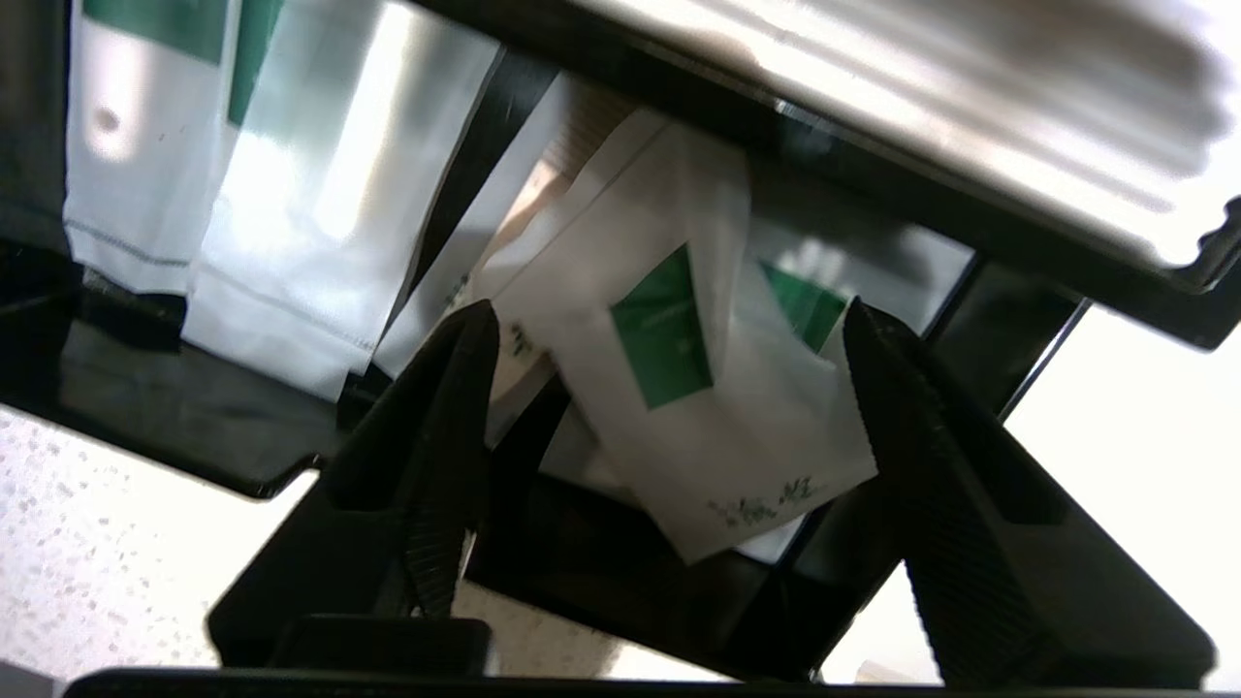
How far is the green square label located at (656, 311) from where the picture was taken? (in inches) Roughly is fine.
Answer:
6 inches
